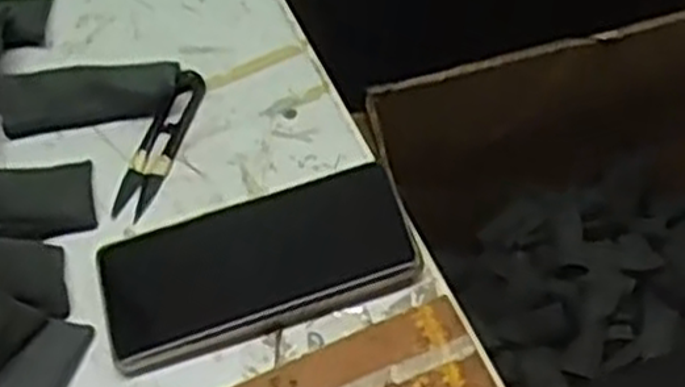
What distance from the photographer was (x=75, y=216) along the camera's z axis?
1.727 feet

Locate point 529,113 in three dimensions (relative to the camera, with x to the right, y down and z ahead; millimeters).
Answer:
(203, -86, 1010)

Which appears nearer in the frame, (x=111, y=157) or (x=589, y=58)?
(x=111, y=157)

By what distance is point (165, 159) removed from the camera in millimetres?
545

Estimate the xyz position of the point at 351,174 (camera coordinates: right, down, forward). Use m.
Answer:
(0.005, -0.010, 0.510)

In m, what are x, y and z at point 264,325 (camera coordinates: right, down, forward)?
(-0.039, 0.067, 0.481)

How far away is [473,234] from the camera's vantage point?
3.496ft

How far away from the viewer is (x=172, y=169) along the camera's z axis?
1.783 ft

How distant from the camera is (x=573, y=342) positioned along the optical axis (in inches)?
37.61

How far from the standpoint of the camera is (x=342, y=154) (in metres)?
0.53

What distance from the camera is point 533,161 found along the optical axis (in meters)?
1.11

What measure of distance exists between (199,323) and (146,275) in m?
0.04

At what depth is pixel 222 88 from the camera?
1.862 feet

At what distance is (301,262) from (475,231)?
0.60 meters

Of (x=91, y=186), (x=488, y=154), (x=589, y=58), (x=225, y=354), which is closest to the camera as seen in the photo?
(x=225, y=354)

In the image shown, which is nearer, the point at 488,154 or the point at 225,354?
the point at 225,354

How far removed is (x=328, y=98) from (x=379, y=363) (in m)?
0.17

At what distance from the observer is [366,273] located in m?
0.48

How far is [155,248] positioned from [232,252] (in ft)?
0.13

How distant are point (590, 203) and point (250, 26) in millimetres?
549

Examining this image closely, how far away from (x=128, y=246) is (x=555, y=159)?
0.70 m

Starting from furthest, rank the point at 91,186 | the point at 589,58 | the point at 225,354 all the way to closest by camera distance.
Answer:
the point at 589,58
the point at 91,186
the point at 225,354

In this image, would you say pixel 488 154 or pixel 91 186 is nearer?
pixel 91 186
